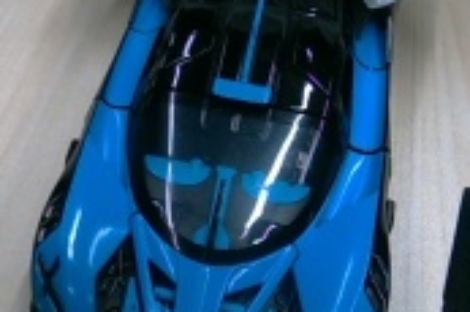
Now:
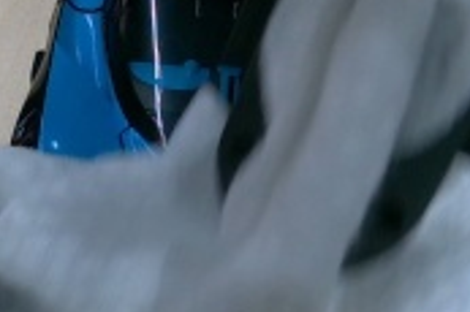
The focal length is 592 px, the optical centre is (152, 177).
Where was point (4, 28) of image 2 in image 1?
[67, 93]
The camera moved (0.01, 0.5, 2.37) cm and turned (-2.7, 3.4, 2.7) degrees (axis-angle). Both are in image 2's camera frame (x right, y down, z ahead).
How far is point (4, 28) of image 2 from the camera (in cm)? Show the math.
In image 1: (67, 93)
Lens distortion: small
Without the rotation = (67, 93) rotated by (2.7, -3.4, -2.7) degrees = (25, 68)
Parallax in y = 68 − 28 = 40 px
Pixels from centre = 68 − 177 = -109 px
Depth = (focal length × move down − pixels from centre × move ahead) ÷ parallax = (592 × 0.5 − (-109) × 2.37) ÷ 40 = (296 − (-258.33)) ÷ 40 = 554.33 ÷ 40 = 13.9 cm
